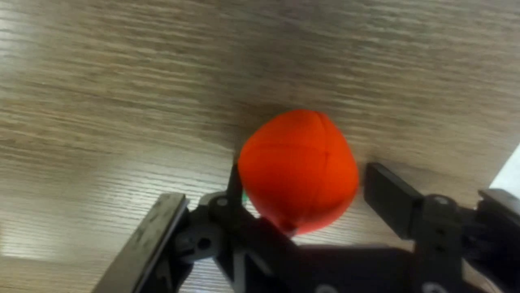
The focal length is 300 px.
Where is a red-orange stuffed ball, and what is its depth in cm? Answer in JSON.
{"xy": [301, 167], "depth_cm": 11.9}
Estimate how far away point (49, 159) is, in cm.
16.3
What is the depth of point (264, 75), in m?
0.138
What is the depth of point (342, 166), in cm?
12.3
